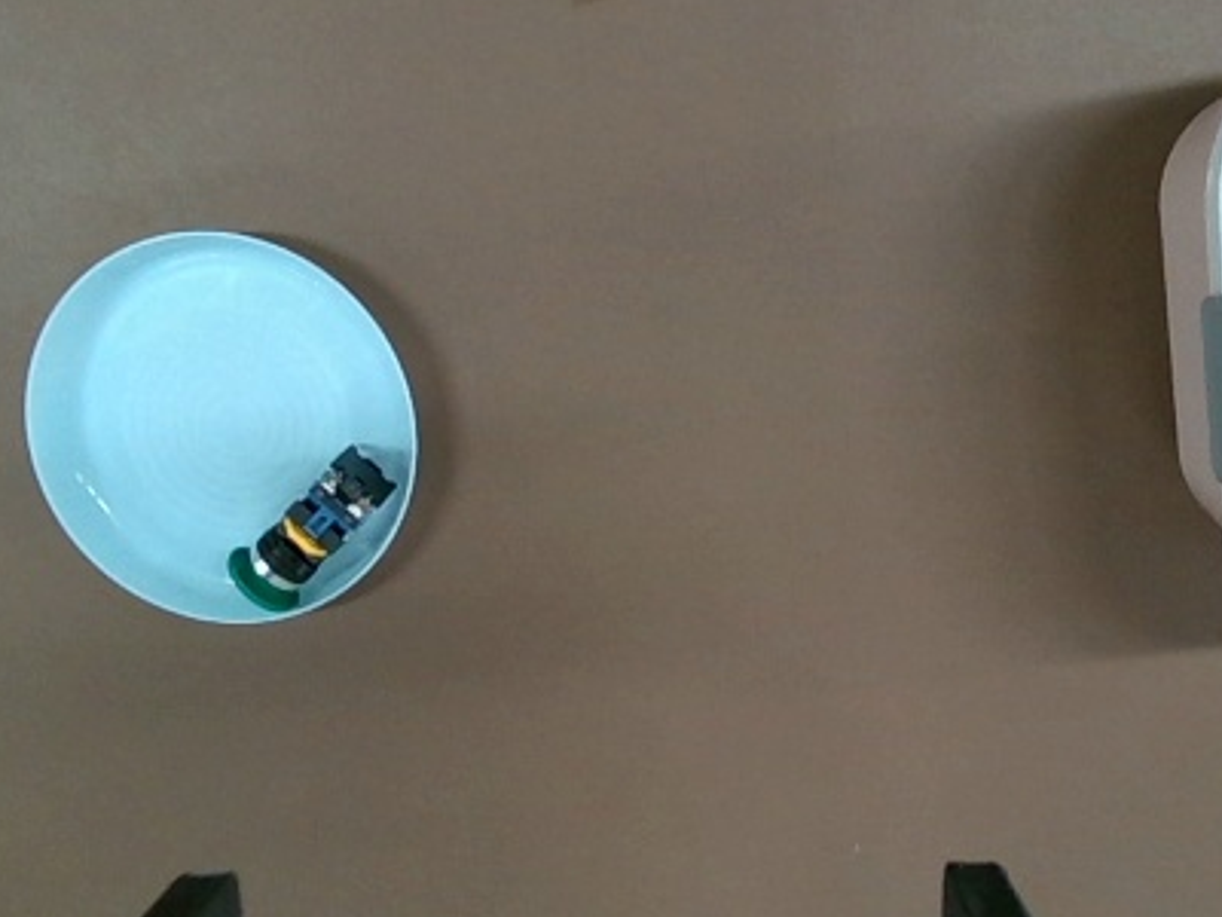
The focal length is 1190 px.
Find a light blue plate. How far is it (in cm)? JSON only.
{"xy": [209, 368], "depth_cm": 55.9}
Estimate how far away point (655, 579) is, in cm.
57.0
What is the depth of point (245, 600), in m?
0.57
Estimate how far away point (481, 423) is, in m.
0.56
